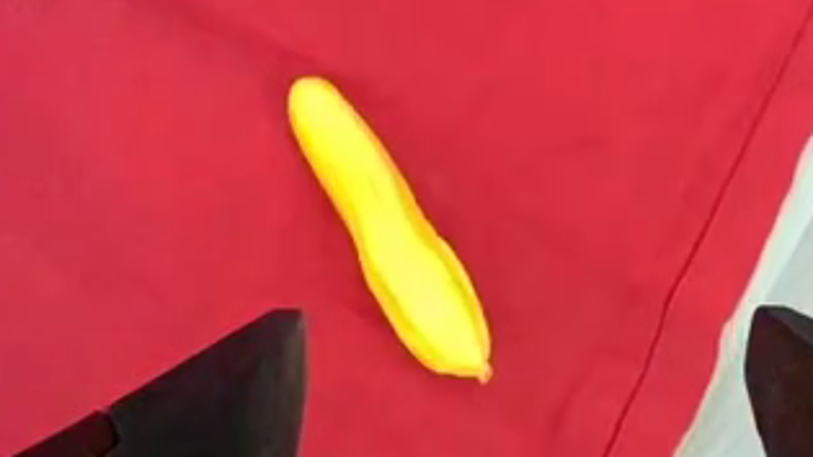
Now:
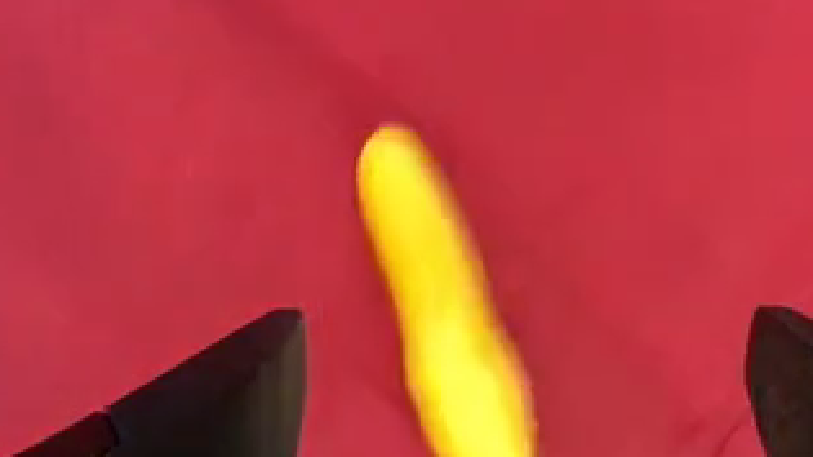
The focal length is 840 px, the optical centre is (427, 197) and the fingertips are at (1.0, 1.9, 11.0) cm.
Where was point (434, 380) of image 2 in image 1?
[389, 276]
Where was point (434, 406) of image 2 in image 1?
[395, 301]
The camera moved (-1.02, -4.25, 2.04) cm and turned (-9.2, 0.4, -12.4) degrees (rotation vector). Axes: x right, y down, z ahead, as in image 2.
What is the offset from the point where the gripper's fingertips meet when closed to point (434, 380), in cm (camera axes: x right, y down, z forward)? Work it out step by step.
Same point in image 1: (389, 276)
Lens distortion: small
Corrected for the turn = (389, 276) rotated by (9.2, -0.4, 12.4) degrees = (382, 131)
Parallax in y = 131 - 380 = -249 px
Pixels from centre = 131 - 197 = -66 px
Depth = (focal length · move down - pixels from centre · move ahead) / parallax = (840 · (-4.25) - (-66) · 2.04) / (-249) = (-3570 - (-134.64)) / (-249) = -3435.36 / (-249) = 13.8 cm
Right of the camera = (x - centre x) · depth / focal length = (434 - 427) · 13.8 / 840 = 0.1 cm
Down from the camera = (y - centre y) · depth / focal length = (380 - 197) · 13.8 / 840 = 3.0 cm
Offset = (right, down, depth) - fingertips = (0.1, 3.0, 13.8) - (1.0, 1.9, 11.0) = (-0.9, 1.1, 2.8) cm
Between the fingers? no
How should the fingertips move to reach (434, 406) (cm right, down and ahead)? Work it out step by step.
Same point in image 1: (395, 301)
Lens distortion: small
Corrected for the turn = (395, 301) rotated by (9.2, -0.4, 12.4) degrees = (382, 157)
Parallax in y = 157 - 406 = -249 px
Pixels from centre = 157 - 197 = -40 px
Depth = (focal length · move down - pixels from centre · move ahead) / parallax = (840 · (-4.25) - (-40) · 2.04) / (-249) = (-3570 - (-81.6)) / (-249) = -3488.4 / (-249) = 14.0 cm
Right of the camera = (x - centre x) · depth / focal length = (434 - 427) · 14.0 / 840 = 0.1 cm
Down from the camera = (y - centre y) · depth / focal length = (406 - 197) · 14.0 / 840 = 3.5 cm
Offset = (right, down, depth) - fingertips = (0.1, 3.5, 14.0) - (1.0, 1.9, 11.0) = (-0.9, 1.6, 3.0) cm
Between the fingers? no
